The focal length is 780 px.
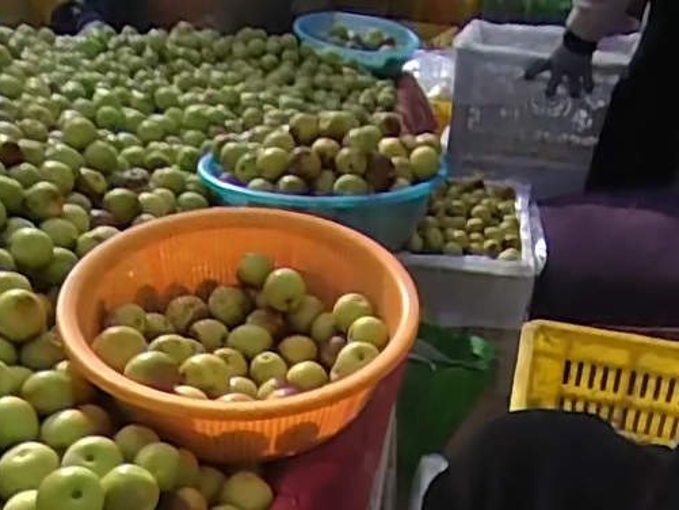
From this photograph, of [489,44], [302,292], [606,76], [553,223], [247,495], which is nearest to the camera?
[247,495]

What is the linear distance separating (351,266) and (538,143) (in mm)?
1024

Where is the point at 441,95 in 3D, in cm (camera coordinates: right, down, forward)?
(27.0, -42.3, 207.0)

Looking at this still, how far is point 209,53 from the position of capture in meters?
2.166

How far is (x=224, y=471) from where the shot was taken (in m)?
0.578

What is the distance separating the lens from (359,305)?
679 millimetres

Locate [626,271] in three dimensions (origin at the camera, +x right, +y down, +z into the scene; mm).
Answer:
(506, 30, 1357)

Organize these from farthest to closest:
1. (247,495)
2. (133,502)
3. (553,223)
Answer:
(553,223) → (247,495) → (133,502)

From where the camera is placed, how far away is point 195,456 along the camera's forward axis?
1.837 ft

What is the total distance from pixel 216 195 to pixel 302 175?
11.9 centimetres

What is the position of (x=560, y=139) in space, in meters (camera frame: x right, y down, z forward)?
(0.457, -0.240, 1.602)

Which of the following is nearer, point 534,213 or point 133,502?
point 133,502

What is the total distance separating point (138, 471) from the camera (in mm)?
476

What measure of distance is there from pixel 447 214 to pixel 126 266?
772 millimetres

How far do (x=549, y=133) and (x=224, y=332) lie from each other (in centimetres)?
109.7

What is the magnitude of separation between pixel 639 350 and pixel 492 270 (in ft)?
1.049

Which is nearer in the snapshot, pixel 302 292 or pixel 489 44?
pixel 302 292

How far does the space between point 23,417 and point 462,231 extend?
90.0 centimetres

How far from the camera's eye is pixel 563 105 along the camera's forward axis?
1532 mm

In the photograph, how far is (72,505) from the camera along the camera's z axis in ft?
1.442

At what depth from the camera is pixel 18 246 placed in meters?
0.685

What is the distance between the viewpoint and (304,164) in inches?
34.03

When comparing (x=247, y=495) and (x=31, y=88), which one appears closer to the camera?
(x=247, y=495)
